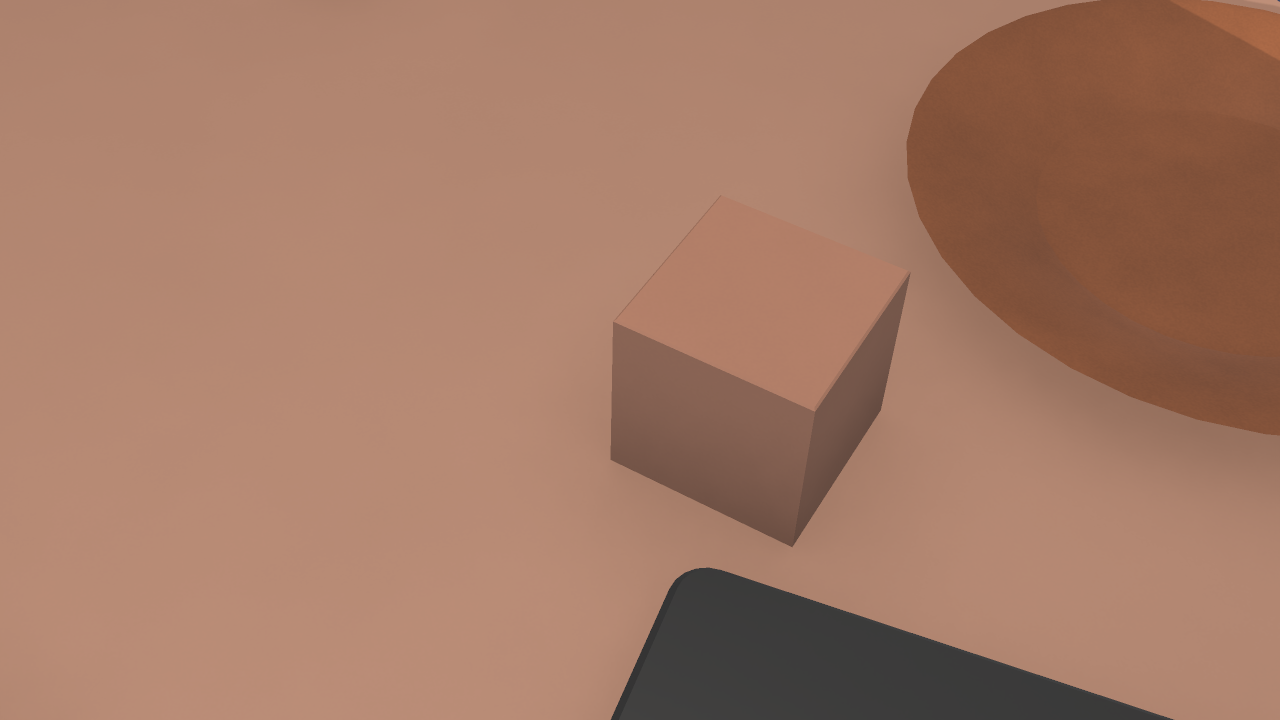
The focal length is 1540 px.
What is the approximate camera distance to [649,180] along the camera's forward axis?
456 mm

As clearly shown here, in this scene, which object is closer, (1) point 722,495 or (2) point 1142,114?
(1) point 722,495

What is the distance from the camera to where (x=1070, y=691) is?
329 mm

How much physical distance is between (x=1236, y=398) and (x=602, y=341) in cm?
16.2

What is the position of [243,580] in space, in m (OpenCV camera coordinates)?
(-0.092, 0.051, 0.357)

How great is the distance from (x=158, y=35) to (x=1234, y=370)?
0.343 metres

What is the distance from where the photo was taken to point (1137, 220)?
0.443m

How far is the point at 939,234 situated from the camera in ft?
1.366

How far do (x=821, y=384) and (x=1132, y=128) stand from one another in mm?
193

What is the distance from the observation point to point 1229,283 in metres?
0.426

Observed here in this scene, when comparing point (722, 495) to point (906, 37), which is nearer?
point (722, 495)

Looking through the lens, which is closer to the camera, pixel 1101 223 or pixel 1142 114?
pixel 1101 223

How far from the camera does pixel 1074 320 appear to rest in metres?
0.404

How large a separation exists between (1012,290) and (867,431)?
57 mm

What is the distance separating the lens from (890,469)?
1.259 feet

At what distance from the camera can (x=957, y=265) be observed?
0.408 metres

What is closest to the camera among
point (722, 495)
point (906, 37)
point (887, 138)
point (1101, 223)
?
point (722, 495)

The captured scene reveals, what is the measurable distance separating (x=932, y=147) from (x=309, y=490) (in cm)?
20.2

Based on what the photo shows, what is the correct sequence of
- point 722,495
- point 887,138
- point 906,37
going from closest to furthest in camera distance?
point 722,495
point 887,138
point 906,37

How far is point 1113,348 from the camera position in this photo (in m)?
0.396

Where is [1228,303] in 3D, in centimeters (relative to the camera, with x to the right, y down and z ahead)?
(16.1, -1.5, 42.1)

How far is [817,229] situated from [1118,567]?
132 millimetres

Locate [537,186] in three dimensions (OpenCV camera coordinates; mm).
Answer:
(-30, -51, 453)
